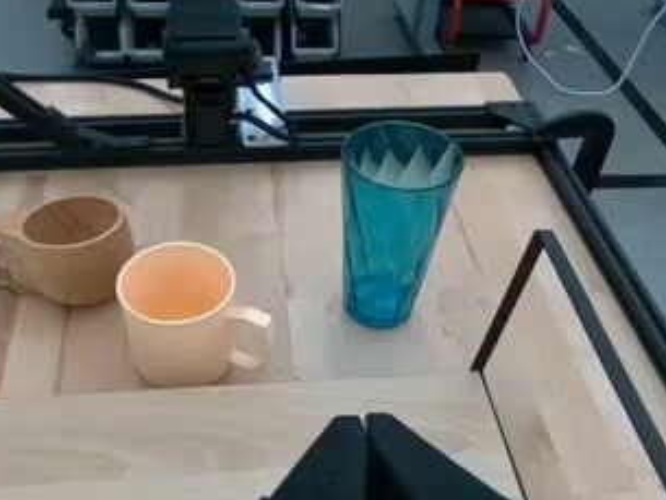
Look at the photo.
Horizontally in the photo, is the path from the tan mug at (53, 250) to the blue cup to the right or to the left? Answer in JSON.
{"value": "right"}

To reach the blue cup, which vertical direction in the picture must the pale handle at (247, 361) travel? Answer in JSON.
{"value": "up"}

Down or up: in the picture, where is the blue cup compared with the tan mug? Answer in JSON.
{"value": "up"}

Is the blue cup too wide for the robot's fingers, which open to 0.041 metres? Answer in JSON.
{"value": true}

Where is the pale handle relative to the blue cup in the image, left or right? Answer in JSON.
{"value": "left"}

